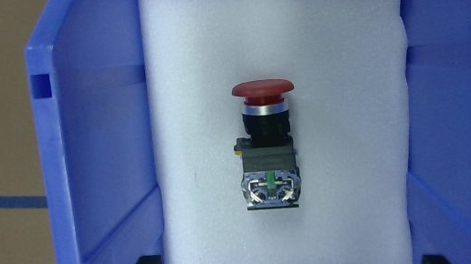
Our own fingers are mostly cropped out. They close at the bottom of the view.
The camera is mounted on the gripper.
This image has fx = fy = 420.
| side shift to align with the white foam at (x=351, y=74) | Right by 4.4 centimetres. |
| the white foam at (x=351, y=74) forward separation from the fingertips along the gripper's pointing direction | 12.2 centimetres. |
